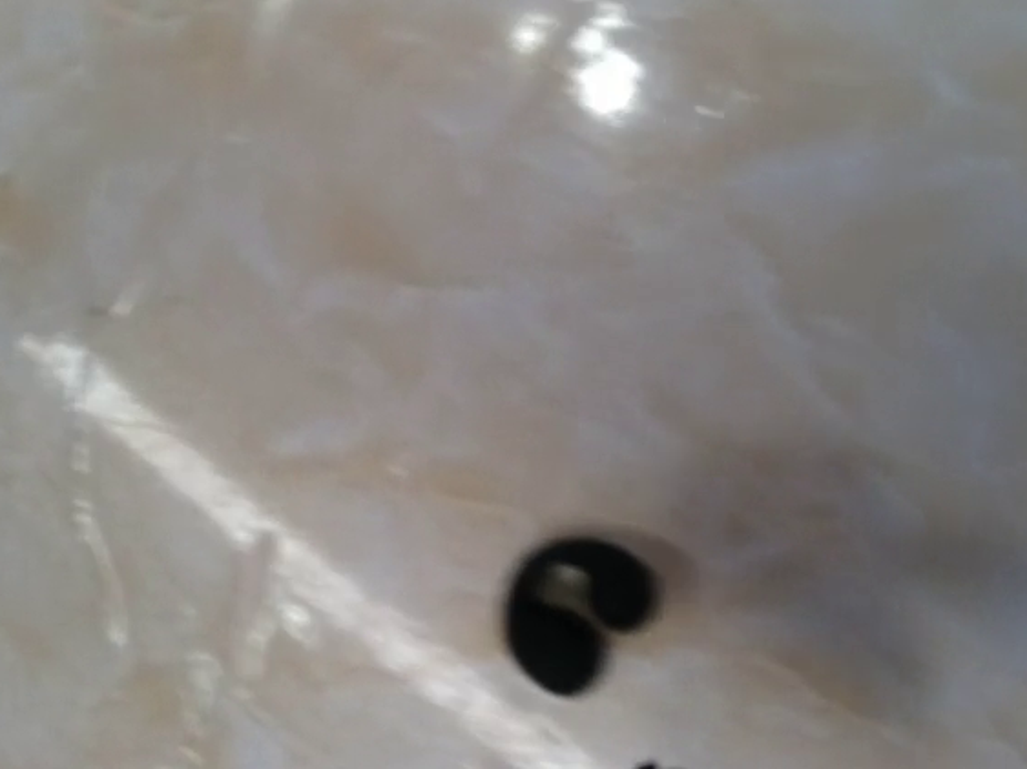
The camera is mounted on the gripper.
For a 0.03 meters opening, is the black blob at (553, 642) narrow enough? yes
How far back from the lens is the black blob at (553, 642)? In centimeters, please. 15.7
